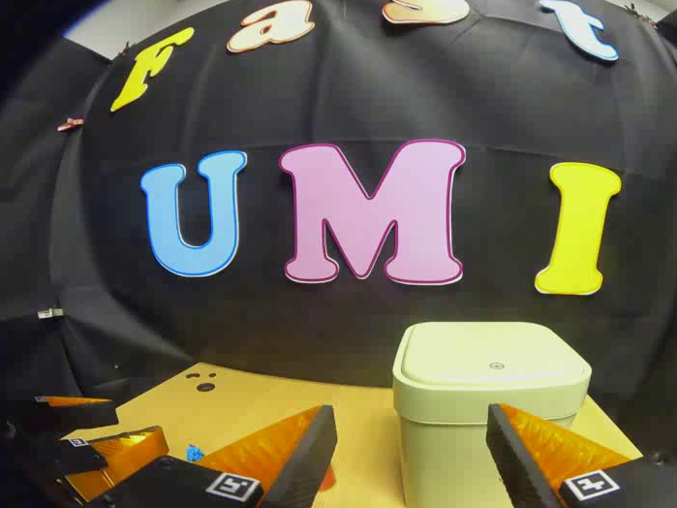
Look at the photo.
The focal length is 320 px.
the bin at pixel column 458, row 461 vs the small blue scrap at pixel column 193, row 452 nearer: The bin.
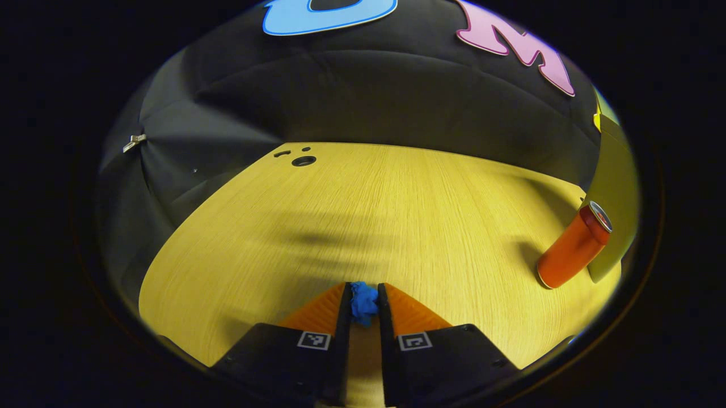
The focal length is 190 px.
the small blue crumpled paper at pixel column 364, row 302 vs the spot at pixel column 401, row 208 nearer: The small blue crumpled paper at pixel column 364, row 302.
